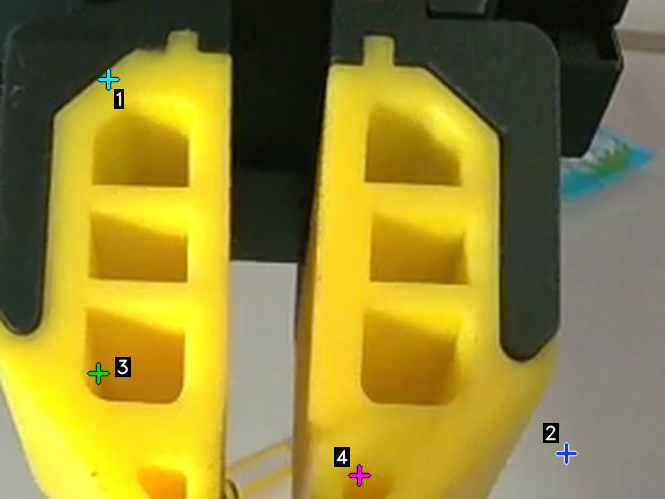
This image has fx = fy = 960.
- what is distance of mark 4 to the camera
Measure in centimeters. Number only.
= 9.7
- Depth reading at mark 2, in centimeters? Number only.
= 41.2
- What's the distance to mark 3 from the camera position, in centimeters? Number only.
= 10.2
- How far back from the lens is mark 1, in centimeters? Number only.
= 10.9
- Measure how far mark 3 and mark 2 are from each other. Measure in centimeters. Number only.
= 34.1
